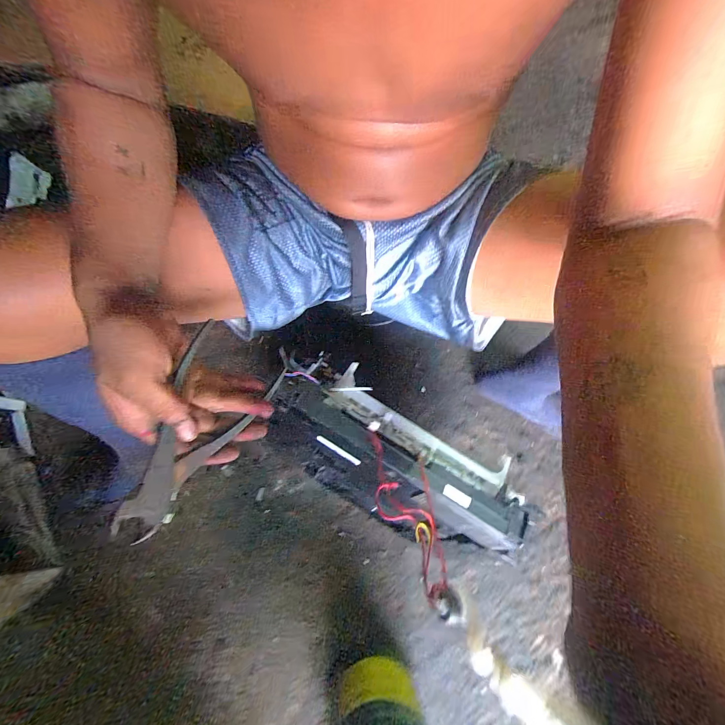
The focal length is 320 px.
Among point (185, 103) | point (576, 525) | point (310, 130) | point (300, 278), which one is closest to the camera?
point (576, 525)

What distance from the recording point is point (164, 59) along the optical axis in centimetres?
31.0

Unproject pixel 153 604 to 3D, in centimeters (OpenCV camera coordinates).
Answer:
(-38.4, 44.5, 59.3)

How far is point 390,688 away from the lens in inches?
23.41

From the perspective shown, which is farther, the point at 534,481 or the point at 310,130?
the point at 534,481

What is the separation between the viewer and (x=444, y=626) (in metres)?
0.641

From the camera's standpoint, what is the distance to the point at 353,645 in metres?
0.635

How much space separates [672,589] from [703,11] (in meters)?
0.238

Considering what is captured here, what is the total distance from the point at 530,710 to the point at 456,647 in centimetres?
66.8

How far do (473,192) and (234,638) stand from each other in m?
0.864

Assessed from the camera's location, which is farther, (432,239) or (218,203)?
(432,239)

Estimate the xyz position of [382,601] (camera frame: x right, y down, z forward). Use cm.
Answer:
(4.2, 48.7, 65.6)

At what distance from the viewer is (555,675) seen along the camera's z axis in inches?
24.65

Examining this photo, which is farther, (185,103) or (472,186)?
(472,186)

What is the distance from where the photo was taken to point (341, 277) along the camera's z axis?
1.532 ft

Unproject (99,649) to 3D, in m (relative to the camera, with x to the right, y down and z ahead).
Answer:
(-0.430, 0.469, 0.527)

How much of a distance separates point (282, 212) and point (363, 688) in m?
0.822

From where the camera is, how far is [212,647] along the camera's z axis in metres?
0.616

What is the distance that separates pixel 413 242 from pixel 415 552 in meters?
0.600

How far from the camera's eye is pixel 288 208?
0.405m

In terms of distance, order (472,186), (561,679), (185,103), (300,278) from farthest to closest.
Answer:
(561,679) > (300,278) > (472,186) > (185,103)

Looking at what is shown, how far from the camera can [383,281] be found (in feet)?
1.523

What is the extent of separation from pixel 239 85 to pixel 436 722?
3.459ft
